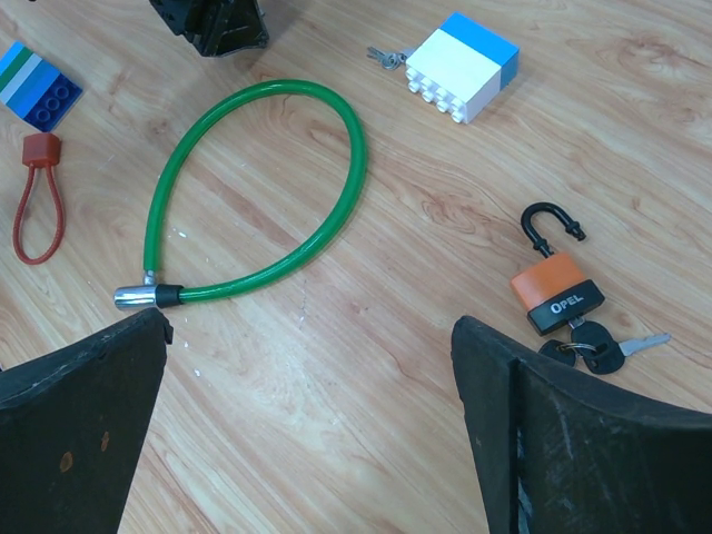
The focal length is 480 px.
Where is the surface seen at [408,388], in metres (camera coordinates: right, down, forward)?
(0.037, 0.087, 0.344)

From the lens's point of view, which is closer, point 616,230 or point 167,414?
point 616,230

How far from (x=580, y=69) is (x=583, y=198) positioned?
0.11 meters

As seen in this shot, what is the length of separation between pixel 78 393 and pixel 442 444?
10.98 inches

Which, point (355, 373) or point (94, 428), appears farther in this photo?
point (355, 373)

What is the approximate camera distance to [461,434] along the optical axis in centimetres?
32.8

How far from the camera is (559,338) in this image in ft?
1.08

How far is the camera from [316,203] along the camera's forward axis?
0.40m

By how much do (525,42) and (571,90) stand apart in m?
0.06

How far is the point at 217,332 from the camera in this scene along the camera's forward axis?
1.278 feet

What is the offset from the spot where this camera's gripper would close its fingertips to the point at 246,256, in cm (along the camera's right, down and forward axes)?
(-7.9, -2.6, 25.4)

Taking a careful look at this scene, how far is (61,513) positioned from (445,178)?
0.34m

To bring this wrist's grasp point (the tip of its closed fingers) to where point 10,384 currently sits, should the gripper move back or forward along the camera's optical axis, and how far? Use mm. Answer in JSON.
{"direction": "back", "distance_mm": 59}

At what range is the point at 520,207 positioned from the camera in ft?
1.19

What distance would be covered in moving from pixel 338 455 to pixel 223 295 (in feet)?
0.51

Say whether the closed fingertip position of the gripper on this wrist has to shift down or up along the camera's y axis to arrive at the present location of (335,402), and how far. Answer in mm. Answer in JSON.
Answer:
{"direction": "down", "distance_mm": 82}

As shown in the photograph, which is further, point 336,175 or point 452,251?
point 336,175

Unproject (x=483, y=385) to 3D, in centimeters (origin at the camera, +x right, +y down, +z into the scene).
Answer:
(3.1, 2.9, 11.7)

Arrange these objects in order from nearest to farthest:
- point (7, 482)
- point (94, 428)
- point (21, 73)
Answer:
point (7, 482), point (94, 428), point (21, 73)

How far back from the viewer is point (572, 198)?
35.4 cm

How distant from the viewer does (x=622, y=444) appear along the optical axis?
0.209 feet

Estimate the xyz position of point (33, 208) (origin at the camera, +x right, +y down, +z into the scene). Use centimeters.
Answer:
(-33.8, -6.1, 47.6)

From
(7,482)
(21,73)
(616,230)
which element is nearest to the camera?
(7,482)

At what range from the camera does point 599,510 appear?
71 mm

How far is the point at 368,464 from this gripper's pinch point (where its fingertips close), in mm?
224

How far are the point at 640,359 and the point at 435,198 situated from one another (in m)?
0.18

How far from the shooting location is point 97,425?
0.327 feet
